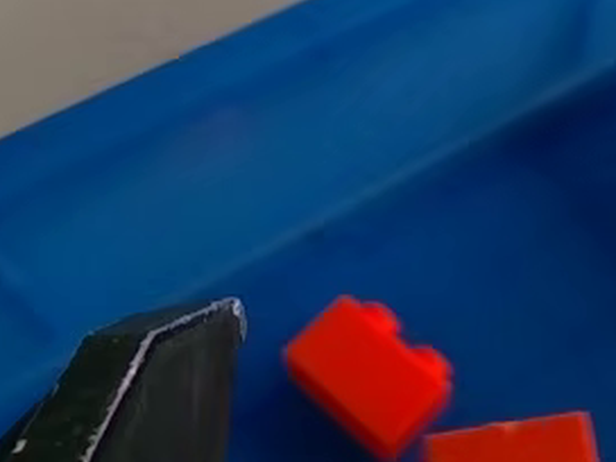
depth to pixel (469, 460) = 172 mm
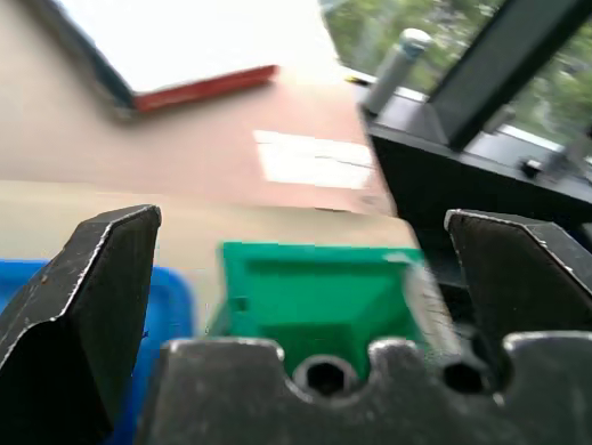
depth to pixel (45, 5) = 312 mm
